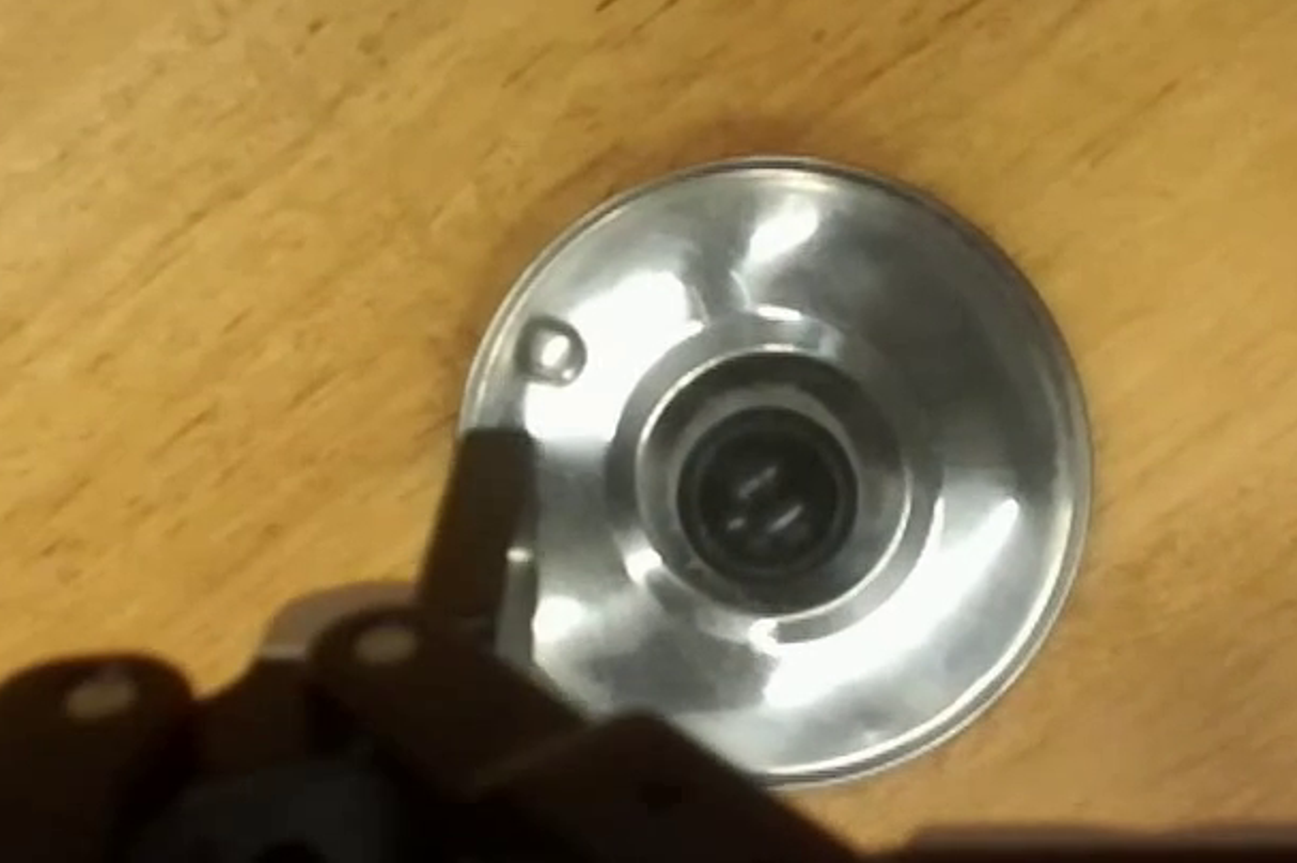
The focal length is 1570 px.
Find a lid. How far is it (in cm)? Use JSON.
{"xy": [772, 364], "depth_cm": 22.8}
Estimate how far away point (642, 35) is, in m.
0.24
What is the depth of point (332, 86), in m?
0.24
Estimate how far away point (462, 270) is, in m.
0.24
